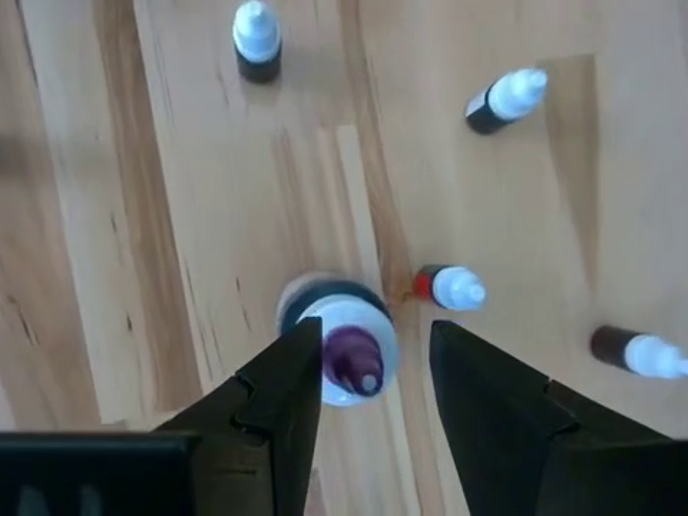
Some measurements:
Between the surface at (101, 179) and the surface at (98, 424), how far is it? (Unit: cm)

10.4cm

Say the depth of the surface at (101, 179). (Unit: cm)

19.6cm

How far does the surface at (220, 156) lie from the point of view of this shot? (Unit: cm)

20.3cm

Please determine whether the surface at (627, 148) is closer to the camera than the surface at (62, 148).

no

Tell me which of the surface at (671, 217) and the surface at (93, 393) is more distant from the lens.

the surface at (671, 217)

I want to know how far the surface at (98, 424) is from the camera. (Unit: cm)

19.5cm

